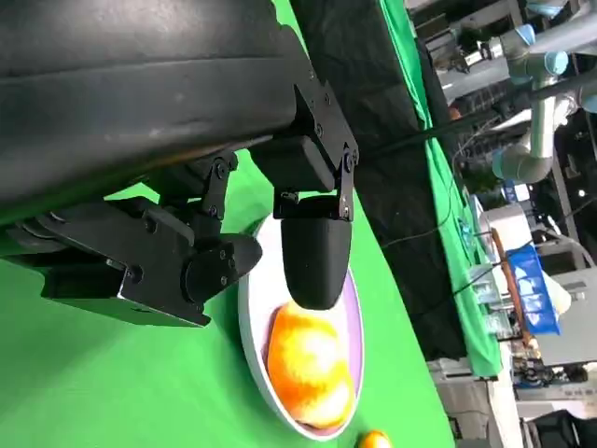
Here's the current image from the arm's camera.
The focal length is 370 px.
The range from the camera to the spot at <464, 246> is 38.2 in.
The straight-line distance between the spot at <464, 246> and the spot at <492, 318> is 8.7 in.
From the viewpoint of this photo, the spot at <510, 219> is 77.7 in away.
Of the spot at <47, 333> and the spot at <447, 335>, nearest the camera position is the spot at <47, 333>.
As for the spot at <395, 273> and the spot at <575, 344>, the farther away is the spot at <575, 344>.
